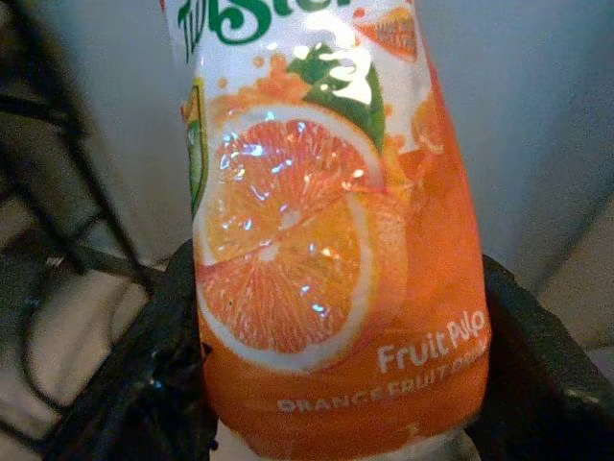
Estimate the true distance between the surface at (249, 114) and the surface at (210, 284). Answer: About 3 cm.
Is the surface at (255, 128) in excess of 10 cm from the lens? (yes/no) Answer: no
How far away from the viewer does the surface at (371, 48) sit? Answer: Approximately 6 cm.
depth from camera for the surface at (237, 116) Answer: I'd estimate 6 cm.
